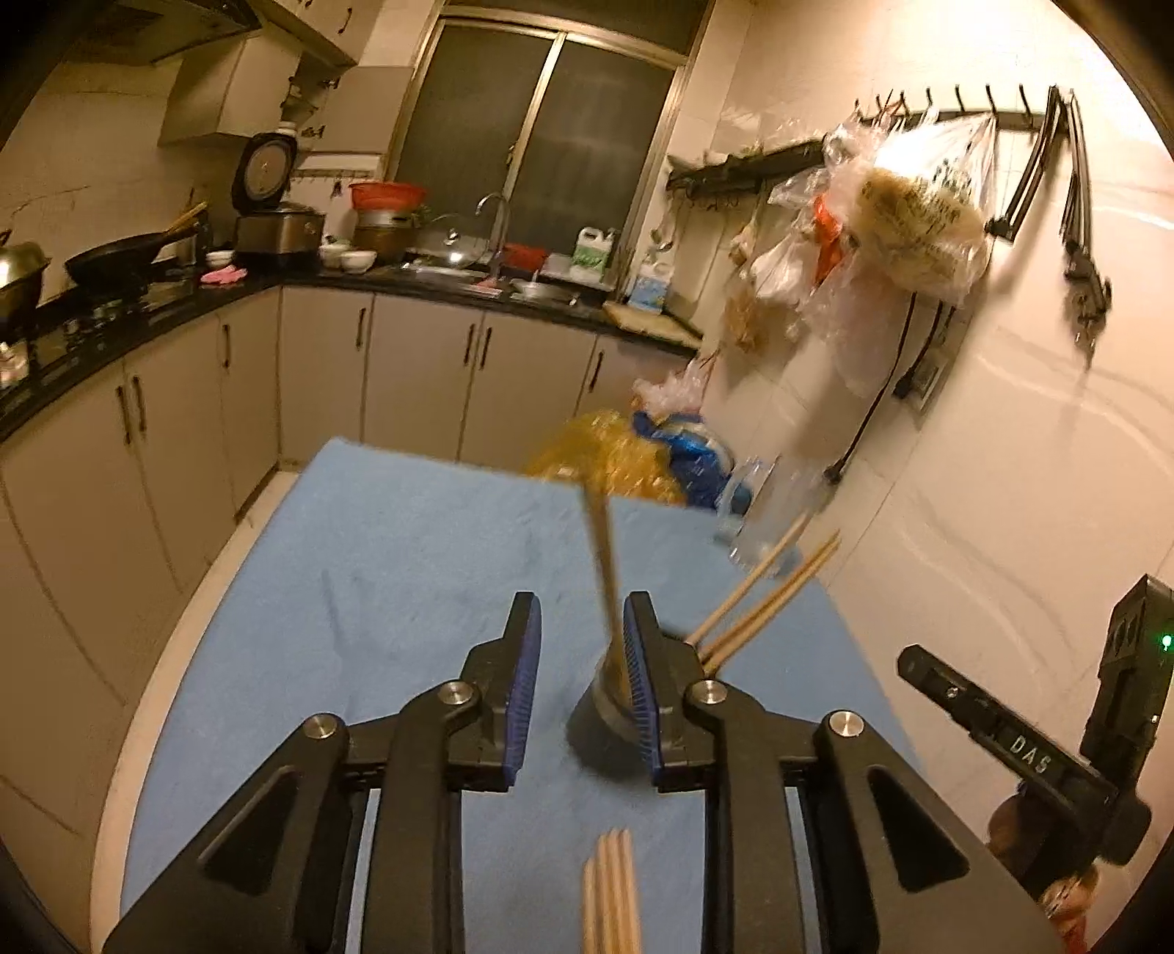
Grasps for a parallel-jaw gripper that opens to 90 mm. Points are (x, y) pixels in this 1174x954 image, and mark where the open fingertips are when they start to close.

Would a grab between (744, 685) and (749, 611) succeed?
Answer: No

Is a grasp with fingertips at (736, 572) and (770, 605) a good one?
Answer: No

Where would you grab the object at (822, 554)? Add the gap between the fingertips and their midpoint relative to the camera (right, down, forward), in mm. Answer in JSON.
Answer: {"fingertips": [[776, 569], [809, 603]], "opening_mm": 33, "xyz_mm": [135, 63, 264]}

